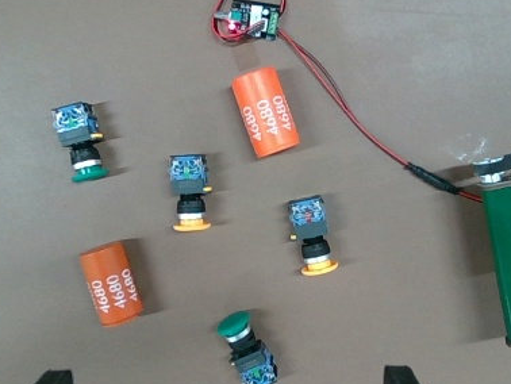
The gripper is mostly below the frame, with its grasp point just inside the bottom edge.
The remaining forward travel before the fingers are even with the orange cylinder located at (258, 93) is 34.9 centimeters.
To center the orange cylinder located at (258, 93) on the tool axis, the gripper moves 0.4 centimeters right and 11.6 centimeters up.
